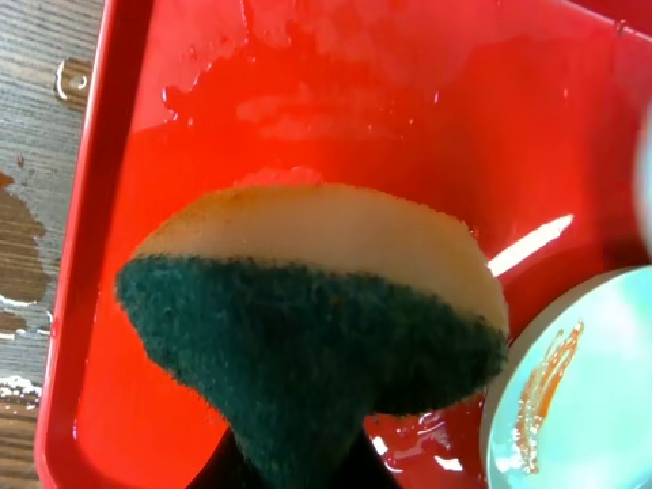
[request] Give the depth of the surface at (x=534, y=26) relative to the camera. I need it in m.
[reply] 0.203
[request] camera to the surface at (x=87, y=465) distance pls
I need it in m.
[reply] 0.198
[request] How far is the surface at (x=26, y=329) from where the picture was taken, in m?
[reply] 0.179
